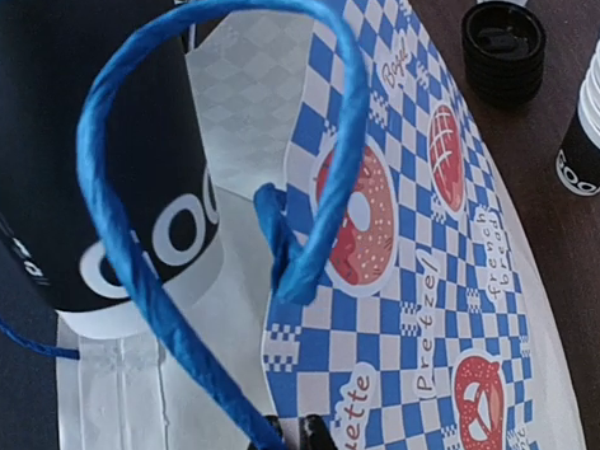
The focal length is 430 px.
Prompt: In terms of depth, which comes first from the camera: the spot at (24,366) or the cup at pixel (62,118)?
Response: cup at pixel (62,118)

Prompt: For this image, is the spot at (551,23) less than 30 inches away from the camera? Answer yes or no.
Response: yes

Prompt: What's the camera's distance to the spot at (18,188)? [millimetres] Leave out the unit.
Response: 82

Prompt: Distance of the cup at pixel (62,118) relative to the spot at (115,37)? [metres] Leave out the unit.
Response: 0.020

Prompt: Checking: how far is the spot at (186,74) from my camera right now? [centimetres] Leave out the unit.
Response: 10.7

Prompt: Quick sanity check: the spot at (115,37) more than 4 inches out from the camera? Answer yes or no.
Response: no

